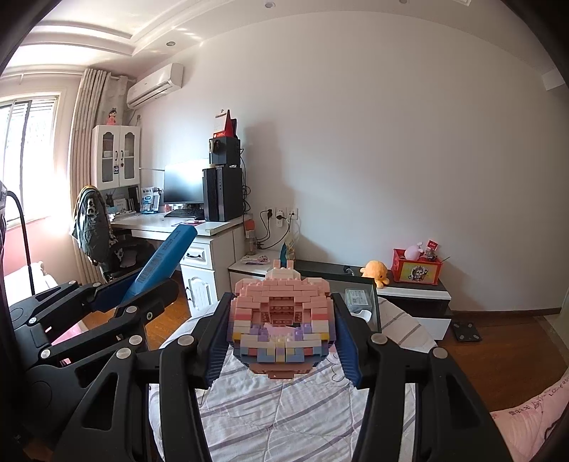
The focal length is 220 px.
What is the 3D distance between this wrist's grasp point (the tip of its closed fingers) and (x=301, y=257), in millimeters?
1559

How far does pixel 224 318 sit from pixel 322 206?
1.50 meters

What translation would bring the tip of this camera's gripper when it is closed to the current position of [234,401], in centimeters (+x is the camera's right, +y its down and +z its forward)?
(-6.9, 20.0, 13.3)

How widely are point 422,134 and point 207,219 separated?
64.61 inches

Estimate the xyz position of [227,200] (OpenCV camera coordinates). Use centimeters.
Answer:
(-35.9, -29.2, 143.7)

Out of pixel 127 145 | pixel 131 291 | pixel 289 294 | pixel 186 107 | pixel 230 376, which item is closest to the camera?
pixel 289 294

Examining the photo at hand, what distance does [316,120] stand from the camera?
1.38 m

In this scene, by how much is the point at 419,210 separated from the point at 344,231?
57.8 cm

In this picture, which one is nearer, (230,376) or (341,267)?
(230,376)

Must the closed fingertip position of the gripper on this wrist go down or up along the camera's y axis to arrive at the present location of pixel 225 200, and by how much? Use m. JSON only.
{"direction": "up", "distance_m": 0.320}

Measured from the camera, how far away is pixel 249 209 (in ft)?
5.64

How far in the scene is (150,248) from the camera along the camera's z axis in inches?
70.08

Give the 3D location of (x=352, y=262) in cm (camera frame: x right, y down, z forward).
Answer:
(53.3, 14.0, 155.9)

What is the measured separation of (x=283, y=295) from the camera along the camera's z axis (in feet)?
0.33

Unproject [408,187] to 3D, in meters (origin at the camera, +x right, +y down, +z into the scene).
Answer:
(0.887, -0.390, 1.295)

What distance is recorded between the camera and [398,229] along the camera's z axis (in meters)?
1.39

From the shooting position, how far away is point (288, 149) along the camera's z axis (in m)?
1.50

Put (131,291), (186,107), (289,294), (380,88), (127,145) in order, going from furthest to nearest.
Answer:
(127,145) > (186,107) > (380,88) > (131,291) > (289,294)

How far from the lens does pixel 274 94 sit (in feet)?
4.64

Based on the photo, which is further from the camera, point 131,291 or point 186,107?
point 186,107

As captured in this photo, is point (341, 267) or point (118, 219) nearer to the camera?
point (341, 267)

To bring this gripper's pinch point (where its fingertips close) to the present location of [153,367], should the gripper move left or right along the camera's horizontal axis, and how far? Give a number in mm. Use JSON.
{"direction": "left", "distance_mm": 48}

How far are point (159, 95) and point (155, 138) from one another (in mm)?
504

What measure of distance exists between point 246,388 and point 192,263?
3.860 feet

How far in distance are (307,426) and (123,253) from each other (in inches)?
75.49

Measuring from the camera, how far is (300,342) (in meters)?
0.09

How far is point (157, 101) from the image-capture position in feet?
5.78
